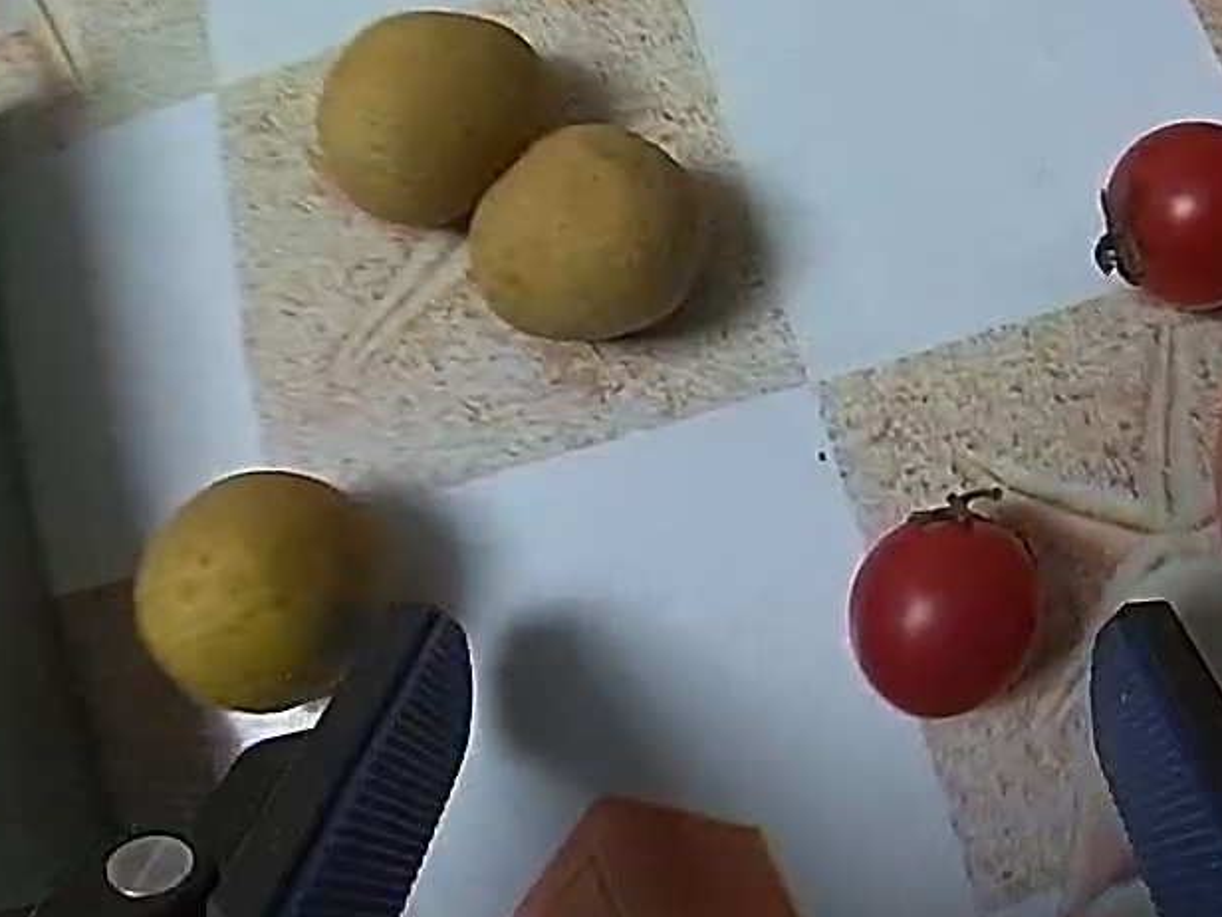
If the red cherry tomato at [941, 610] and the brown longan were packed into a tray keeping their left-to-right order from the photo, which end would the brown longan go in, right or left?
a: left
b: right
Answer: a
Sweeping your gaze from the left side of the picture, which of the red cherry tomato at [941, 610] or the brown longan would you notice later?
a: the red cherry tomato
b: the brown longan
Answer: a
